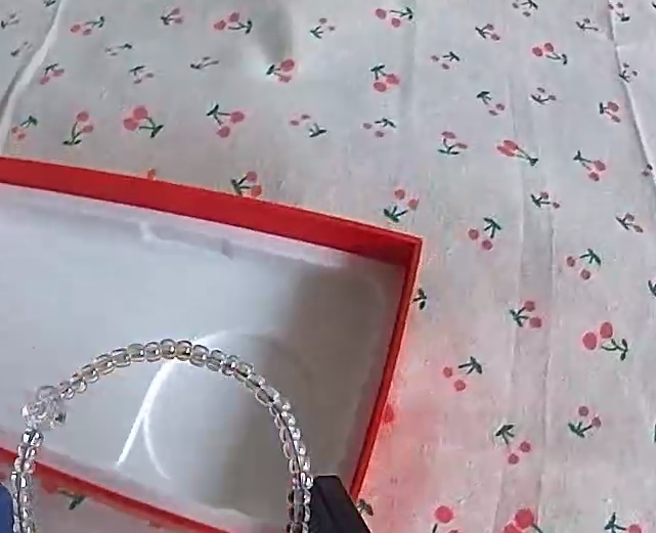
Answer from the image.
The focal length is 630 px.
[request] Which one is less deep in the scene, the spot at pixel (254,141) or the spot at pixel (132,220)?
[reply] That's the spot at pixel (132,220).
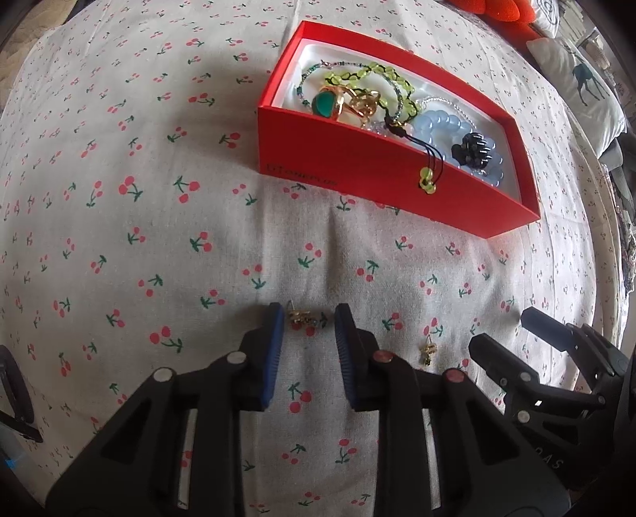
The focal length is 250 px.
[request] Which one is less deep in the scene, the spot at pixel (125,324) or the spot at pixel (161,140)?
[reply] That's the spot at pixel (125,324).
